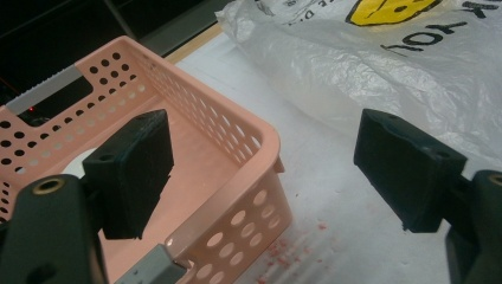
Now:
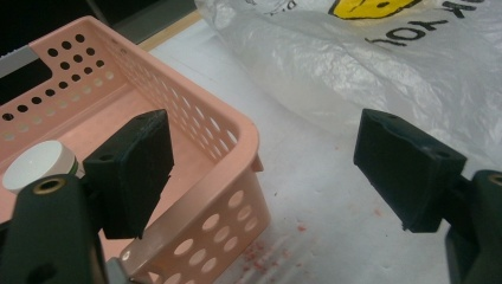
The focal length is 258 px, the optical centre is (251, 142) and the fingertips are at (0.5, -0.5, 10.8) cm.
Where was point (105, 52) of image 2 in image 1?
[138, 67]
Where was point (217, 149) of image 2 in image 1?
[242, 154]
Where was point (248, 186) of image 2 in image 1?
[271, 186]
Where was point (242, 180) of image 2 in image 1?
[265, 180]
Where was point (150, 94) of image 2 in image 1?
[179, 104]
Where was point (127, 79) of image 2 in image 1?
[157, 91]
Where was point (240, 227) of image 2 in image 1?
[265, 224]
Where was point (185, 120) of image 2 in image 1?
[212, 127]
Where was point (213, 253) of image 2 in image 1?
[240, 247]
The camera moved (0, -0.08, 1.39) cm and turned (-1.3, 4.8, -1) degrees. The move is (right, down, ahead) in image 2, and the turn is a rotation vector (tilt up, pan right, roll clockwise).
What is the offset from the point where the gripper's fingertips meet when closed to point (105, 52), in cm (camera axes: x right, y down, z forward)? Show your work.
Same point in image 1: (138, 67)
Lens distortion: small
Without the rotation = (138, 67) rotated by (1.3, -4.8, 1) degrees = (112, 55)
Shift in x = 112 - 105 = 7 px, too small to triangulate
Depth by eye ~ 29.0 cm
Right of the camera = (x - centre x) * depth / focal length = (105 - 251) * 29.0 / 258 = -16.4 cm
Down from the camera = (y - centre y) * depth / focal length = (52 - 142) * 29.0 / 258 = -10.1 cm
From the fingertips = (right, down, depth) - fingertips = (-16.4, -10.1, 29.0) - (0.5, -0.5, 10.8) = (-16.9, -9.6, 18.2) cm
Is that point where the fingertips would close? no
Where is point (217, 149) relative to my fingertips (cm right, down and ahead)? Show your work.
Same point in image 1: (242, 154)
Lens distortion: small
Without the rotation = (242, 154) rotated by (1.3, -4.8, 1) degrees = (220, 148)
Shift in x = 220 - 217 = 3 px, too small to triangulate
Depth by eye ~ 16.1 cm
Right of the camera = (x - centre x) * depth / focal length = (217 - 251) * 16.1 / 258 = -2.1 cm
Down from the camera = (y - centre y) * depth / focal length = (149 - 142) * 16.1 / 258 = 0.4 cm
From the fingertips = (right, down, depth) - fingertips = (-2.1, 0.4, 16.1) - (0.5, -0.5, 10.8) = (-2.6, 0.9, 5.3) cm
Is that point where the fingertips would close? no
